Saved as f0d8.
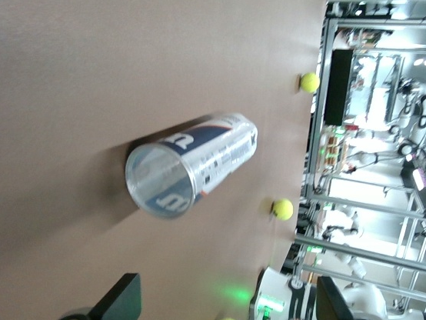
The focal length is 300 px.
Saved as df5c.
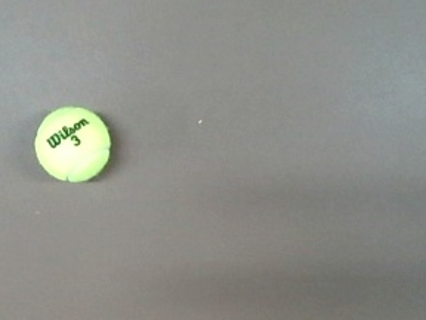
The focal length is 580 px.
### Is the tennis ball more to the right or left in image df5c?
left

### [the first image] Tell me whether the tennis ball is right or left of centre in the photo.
right

